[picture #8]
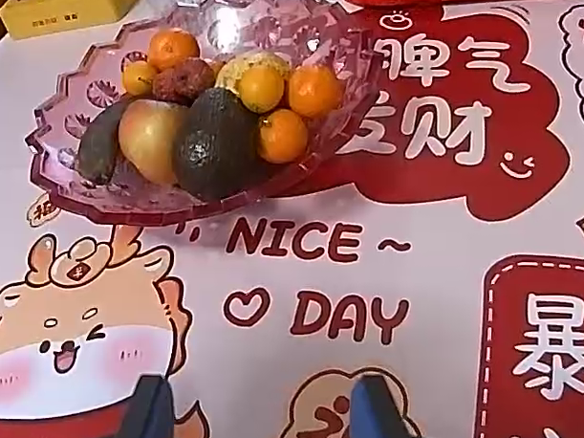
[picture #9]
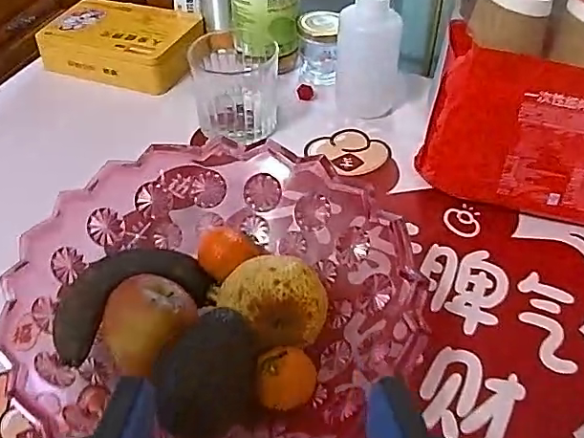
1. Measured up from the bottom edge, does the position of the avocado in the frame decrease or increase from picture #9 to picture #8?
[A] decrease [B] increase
[B] increase
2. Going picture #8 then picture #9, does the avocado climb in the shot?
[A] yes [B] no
[B] no
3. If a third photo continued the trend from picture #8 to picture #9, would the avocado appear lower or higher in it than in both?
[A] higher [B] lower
[B] lower
